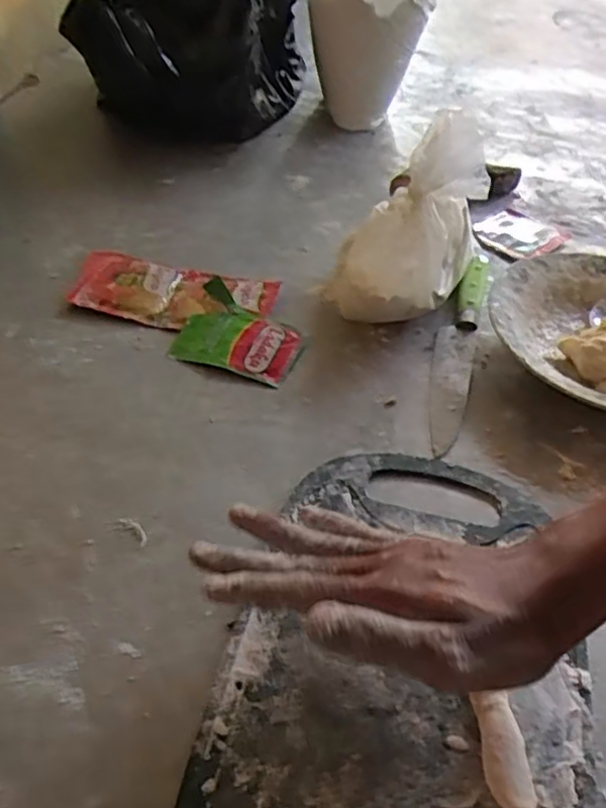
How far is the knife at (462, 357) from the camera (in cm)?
56.4
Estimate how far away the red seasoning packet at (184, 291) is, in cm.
57.6
